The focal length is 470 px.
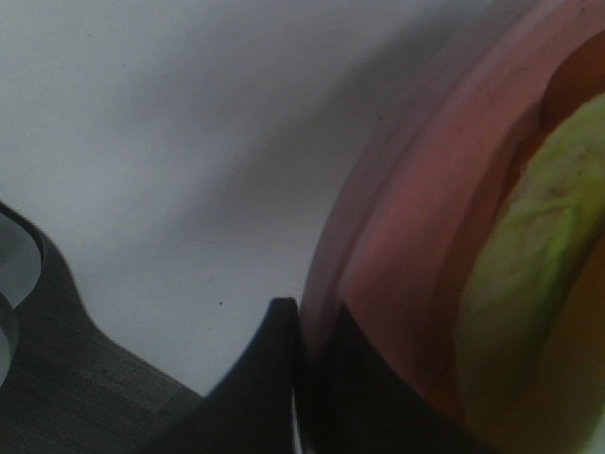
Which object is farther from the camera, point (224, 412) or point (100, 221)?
point (100, 221)

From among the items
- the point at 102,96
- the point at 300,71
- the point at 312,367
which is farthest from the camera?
the point at 300,71

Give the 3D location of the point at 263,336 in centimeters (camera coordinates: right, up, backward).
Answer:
(-0.8, -2.5, -9.4)

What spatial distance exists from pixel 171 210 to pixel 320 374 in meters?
0.136

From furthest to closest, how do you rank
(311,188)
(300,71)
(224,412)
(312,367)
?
(311,188) → (300,71) → (312,367) → (224,412)

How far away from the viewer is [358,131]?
0.227 meters

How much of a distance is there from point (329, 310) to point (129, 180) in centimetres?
12.9

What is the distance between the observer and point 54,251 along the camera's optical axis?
0.657 ft

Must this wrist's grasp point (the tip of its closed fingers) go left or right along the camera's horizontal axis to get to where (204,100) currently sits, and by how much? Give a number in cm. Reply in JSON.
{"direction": "left", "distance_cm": 4.1}

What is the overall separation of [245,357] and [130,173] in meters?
0.135

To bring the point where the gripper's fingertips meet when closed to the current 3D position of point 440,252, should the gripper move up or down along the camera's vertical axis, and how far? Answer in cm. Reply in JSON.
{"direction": "up", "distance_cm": 1.9}

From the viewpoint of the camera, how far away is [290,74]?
20.7 cm

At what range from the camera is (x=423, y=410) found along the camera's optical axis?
0.070 meters

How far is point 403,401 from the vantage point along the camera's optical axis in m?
0.073

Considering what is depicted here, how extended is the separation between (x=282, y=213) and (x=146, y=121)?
74mm

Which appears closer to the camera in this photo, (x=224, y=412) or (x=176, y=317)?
(x=224, y=412)

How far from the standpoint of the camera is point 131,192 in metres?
0.202

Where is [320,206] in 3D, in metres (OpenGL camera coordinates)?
(0.009, 0.001, -0.233)

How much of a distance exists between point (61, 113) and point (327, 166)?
11.5 centimetres

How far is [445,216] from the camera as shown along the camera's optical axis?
12.5cm

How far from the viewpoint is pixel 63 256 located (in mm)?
202

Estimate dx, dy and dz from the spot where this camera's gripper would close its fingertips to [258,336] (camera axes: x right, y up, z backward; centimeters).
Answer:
(-0.9, 0.6, 2.6)

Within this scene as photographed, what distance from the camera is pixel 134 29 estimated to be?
18.1cm

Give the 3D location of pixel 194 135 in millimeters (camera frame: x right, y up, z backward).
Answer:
(-46, 31, -202)

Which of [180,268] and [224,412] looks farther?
[180,268]

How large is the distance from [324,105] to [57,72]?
10.9 centimetres

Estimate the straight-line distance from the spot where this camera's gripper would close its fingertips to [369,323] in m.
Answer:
0.022
